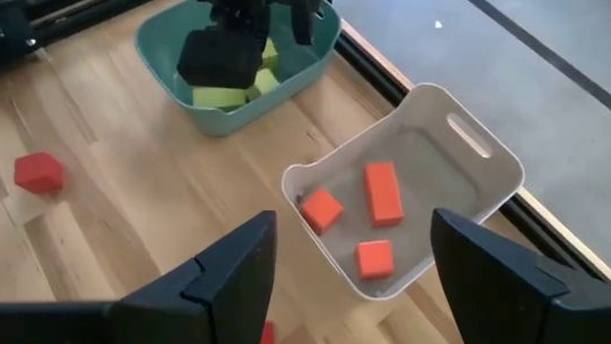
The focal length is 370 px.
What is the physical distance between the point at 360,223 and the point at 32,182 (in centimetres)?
33.6

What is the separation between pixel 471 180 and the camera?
1.303 ft

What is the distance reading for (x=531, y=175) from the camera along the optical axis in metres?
1.369

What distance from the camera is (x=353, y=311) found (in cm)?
35.8

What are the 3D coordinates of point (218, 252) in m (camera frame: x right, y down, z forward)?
(-0.018, 0.017, 0.080)

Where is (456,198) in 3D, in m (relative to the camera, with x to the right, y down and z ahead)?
(0.166, 0.029, 0.399)

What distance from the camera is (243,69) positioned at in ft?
1.009

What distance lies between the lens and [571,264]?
1.172ft

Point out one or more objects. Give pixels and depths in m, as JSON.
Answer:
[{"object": "white bin", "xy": [488, 188], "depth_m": 0.379}]

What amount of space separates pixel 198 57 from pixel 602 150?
170.3 cm

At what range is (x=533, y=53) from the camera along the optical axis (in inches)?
64.61

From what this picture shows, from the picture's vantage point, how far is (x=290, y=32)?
0.511m

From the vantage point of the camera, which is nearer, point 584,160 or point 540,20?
point 584,160

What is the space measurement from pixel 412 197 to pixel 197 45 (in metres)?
0.266

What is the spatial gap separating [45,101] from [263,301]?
493 millimetres

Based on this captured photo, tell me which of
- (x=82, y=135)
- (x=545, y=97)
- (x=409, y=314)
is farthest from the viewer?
(x=545, y=97)

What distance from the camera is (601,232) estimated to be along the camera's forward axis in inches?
50.05

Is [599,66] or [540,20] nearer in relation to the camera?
[599,66]
